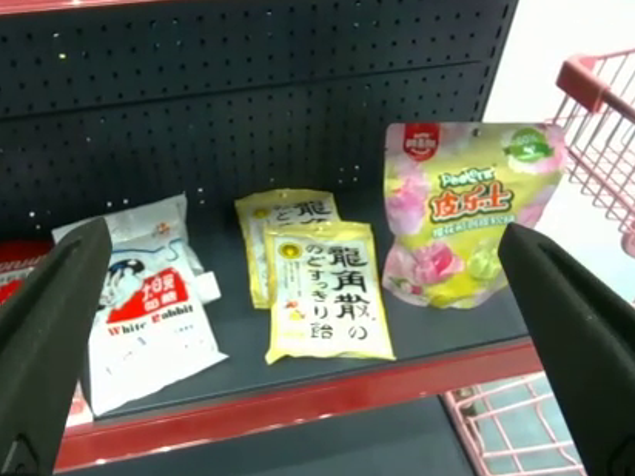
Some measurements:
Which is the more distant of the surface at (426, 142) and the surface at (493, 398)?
the surface at (493, 398)
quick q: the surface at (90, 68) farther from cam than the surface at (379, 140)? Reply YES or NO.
NO
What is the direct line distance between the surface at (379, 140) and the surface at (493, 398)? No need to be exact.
around 551 millimetres
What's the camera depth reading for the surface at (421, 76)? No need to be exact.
around 642 millimetres
